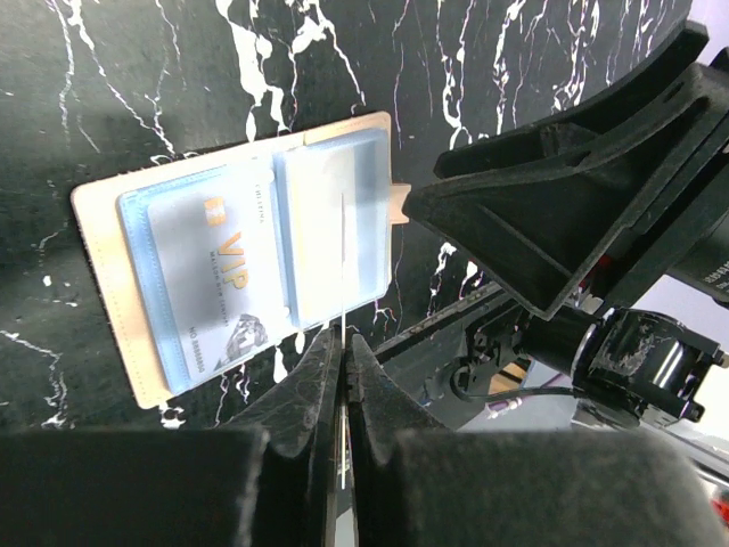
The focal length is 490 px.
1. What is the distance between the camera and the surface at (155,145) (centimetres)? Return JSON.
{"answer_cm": 18.4}
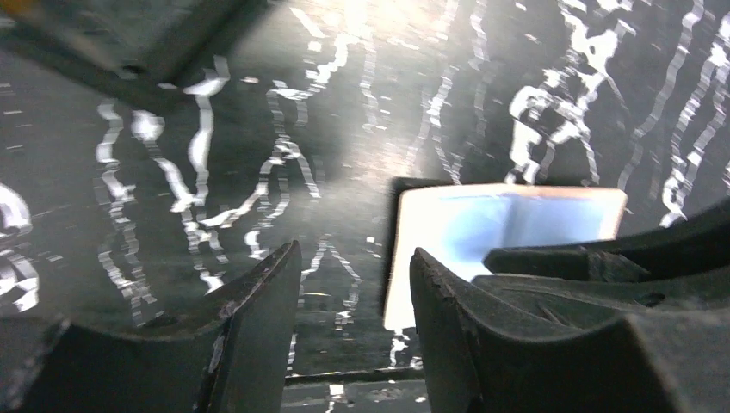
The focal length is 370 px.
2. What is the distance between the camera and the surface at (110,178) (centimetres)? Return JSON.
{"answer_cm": 20.1}
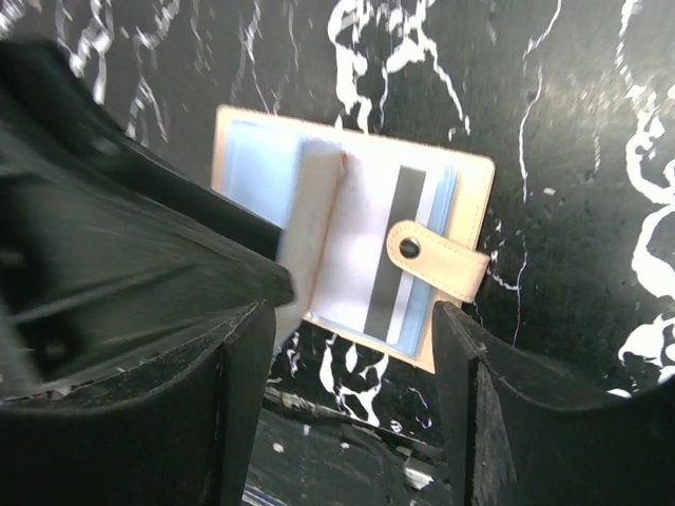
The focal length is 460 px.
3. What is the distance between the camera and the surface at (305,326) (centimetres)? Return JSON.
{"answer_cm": 26.2}
